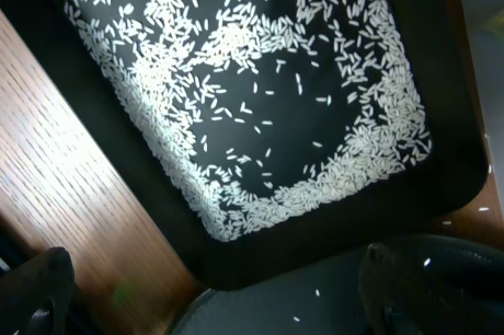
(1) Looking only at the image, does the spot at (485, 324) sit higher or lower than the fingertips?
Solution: lower
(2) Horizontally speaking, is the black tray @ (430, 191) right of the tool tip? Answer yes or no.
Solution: yes
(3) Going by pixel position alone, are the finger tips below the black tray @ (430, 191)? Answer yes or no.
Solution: yes
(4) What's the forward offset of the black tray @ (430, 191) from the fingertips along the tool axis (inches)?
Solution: about 4.5 inches
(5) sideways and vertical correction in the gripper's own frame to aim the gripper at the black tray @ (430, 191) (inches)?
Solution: 5.3 inches right and 2.2 inches down
